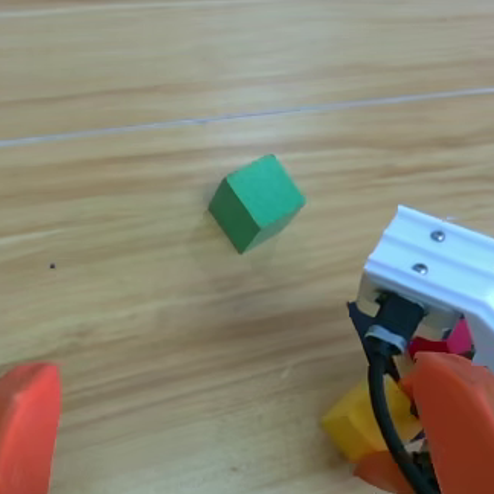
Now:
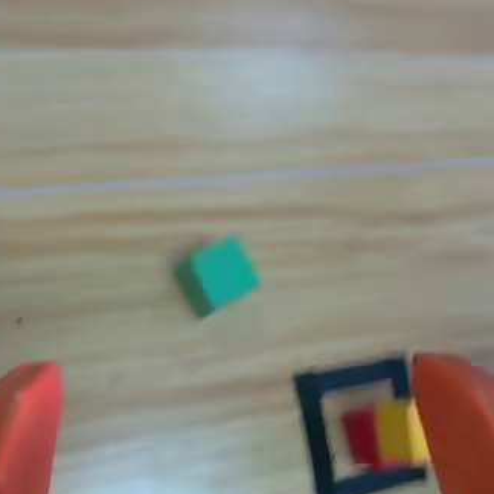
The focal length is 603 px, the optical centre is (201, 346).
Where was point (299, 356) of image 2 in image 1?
[348, 284]
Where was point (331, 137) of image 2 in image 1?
[349, 72]
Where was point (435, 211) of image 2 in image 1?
[465, 135]
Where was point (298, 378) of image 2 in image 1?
[350, 309]
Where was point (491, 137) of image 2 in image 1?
out of view
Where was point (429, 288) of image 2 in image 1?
[472, 211]
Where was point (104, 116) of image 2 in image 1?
[118, 64]
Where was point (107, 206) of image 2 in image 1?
[130, 148]
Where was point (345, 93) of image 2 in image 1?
[356, 30]
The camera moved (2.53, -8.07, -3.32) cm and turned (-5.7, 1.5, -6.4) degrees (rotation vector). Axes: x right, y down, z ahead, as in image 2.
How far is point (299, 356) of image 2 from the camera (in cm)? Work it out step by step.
Same point in image 1: (348, 284)
Lens distortion: small
With the camera's turn undone = (348, 284) rotated by (5.7, -1.5, 6.4) degrees = (343, 239)
Parallax in y = 239 − 356 = -117 px
Pixels from centre = 239 − 346 = -107 px
Depth = (focal length × move down − pixels from centre × move ahead) / parallax = (603 × (-8.07) − (-107) × (-3.32)) / (-117) = (-4866.21 − 355.24) / (-117) = -5221.45 / (-117) = 44.6 cm
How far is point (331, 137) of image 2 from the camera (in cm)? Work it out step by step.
Same point in image 1: (349, 72)
Lens distortion: small
With the camera's turn undone = (349, 72) rotated by (5.7, -1.5, 6.4) degrees = (374, 17)
Parallax in y = 17 − 137 = -120 px
Pixels from centre = 17 − 346 = -329 px
Depth = (focal length × move down − pixels from centre × move ahead) / parallax = (603 × (-8.07) − (-329) × (-3.32)) / (-120) = (-4866.21 − 1092.28) / (-120) = -5958.49 / (-120) = 49.7 cm
